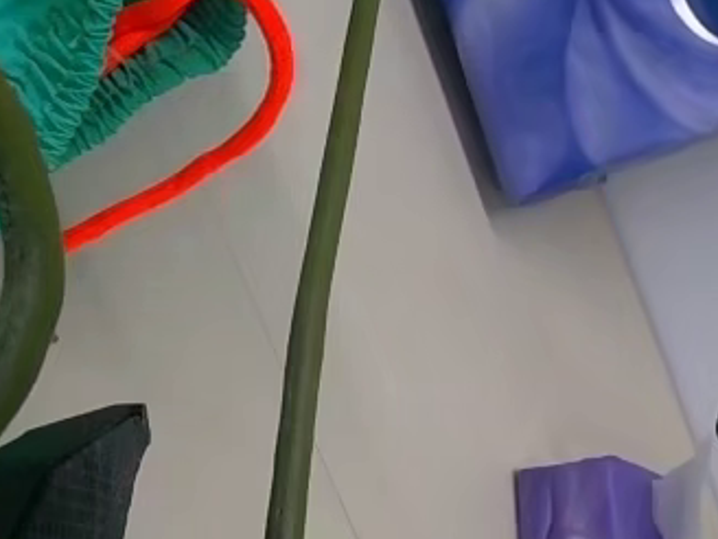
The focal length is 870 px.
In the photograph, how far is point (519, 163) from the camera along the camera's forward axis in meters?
0.51

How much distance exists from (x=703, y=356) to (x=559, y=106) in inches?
10.53

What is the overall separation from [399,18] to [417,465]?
0.865 ft

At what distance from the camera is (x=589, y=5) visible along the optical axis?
19.51 inches

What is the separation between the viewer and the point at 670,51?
0.49m

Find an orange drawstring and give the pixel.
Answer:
[279, 58]

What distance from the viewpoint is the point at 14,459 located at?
74 millimetres

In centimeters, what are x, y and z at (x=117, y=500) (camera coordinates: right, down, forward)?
(-2.6, 2.4, 9.0)

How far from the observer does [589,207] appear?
26.47 inches

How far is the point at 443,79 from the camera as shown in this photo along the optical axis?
54.2cm

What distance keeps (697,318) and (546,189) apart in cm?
22.4

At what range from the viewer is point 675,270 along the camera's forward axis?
654 millimetres

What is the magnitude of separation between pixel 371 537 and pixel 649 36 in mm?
313

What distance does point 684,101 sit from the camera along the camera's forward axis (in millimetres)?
490

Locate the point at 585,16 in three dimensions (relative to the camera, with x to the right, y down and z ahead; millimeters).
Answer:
(126, -139, 496)
